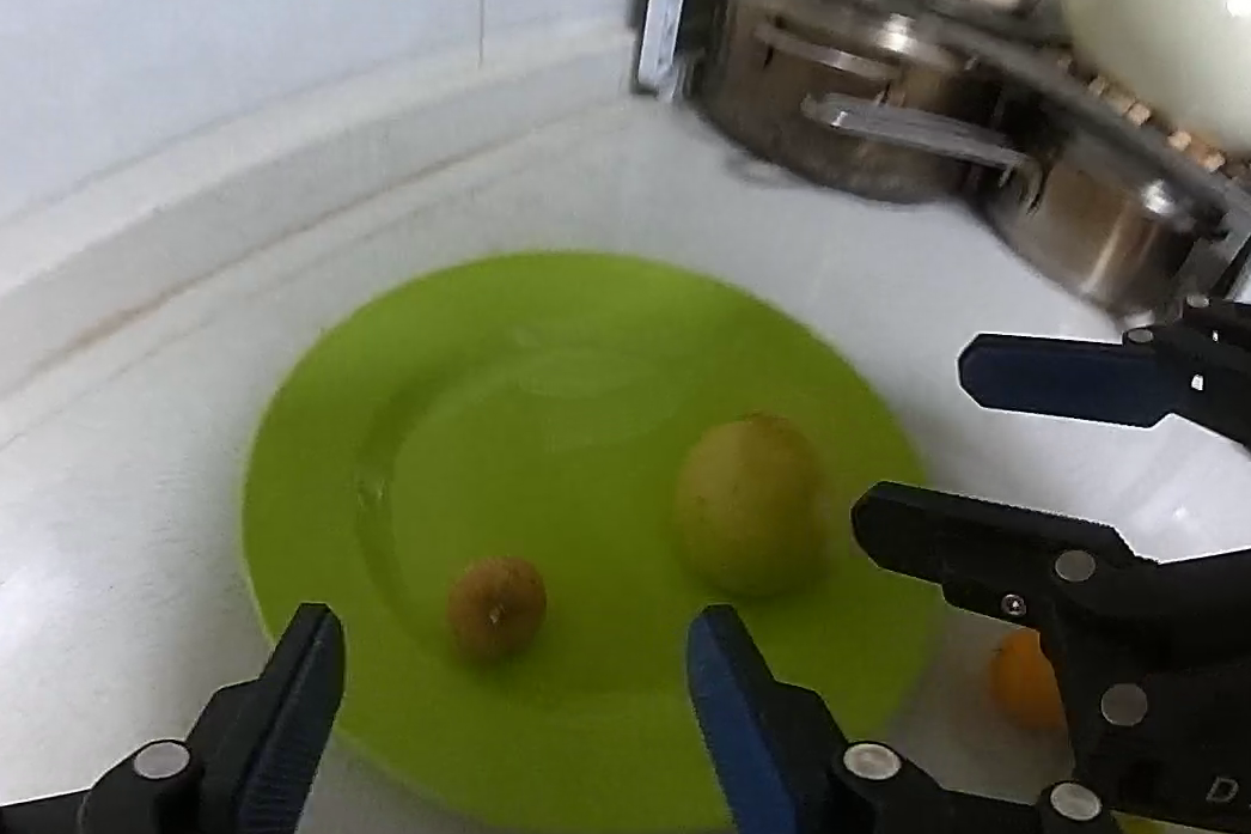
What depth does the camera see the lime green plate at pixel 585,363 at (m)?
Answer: 0.274
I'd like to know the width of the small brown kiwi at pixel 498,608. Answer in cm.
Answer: 2.6
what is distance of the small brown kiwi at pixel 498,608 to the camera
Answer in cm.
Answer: 18.1
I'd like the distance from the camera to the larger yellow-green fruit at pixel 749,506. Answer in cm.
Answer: 18.7
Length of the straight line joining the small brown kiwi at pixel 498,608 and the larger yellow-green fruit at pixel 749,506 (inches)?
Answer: 2.8
